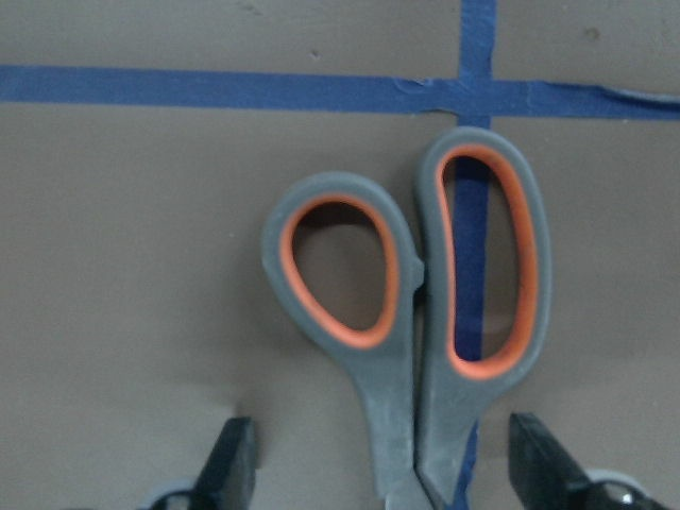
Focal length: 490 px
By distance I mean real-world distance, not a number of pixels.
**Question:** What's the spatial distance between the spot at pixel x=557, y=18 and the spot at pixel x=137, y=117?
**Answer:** 123 mm

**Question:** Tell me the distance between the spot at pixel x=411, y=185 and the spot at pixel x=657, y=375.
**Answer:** 96 mm

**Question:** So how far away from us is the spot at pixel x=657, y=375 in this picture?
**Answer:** 151 mm

